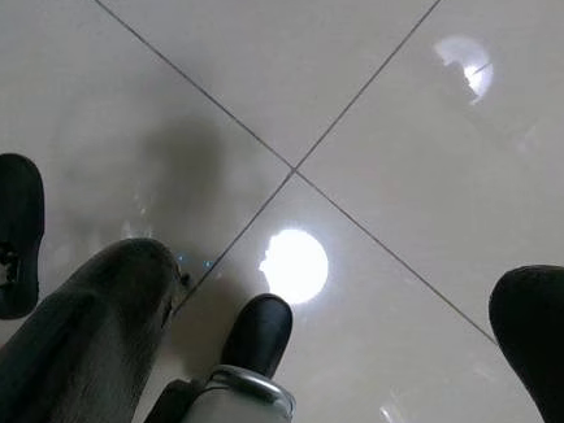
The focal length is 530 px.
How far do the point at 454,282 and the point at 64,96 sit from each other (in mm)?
515

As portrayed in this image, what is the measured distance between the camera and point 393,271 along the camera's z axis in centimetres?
67.3

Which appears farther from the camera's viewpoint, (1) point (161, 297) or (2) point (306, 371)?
(2) point (306, 371)

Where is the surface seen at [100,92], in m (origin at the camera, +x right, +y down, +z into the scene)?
(-0.215, -0.140, 0.630)

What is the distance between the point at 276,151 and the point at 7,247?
33.6 cm

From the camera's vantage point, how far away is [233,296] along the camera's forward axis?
2.142ft

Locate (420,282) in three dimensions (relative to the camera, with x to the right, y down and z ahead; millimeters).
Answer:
(175, 90, 655)

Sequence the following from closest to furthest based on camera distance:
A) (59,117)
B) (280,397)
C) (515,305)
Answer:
(515,305) → (280,397) → (59,117)

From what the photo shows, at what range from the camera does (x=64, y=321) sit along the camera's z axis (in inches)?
2.66

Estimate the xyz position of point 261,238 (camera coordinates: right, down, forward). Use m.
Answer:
(-0.025, 0.034, 0.656)

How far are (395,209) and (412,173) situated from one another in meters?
0.049

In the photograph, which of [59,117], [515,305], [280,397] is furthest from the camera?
[59,117]

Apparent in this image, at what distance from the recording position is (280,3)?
63.9 centimetres

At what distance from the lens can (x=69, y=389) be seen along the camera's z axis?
0.062 meters

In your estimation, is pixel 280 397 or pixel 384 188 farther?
pixel 384 188

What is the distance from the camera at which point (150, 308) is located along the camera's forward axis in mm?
89

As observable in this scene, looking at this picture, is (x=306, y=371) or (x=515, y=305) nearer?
(x=515, y=305)

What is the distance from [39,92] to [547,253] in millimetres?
650

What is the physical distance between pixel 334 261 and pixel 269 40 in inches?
11.10

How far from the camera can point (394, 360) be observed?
0.661 metres

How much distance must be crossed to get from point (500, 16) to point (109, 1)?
47.6cm

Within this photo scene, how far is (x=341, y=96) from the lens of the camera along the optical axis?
2.122 ft

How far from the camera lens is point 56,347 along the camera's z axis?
0.064 metres
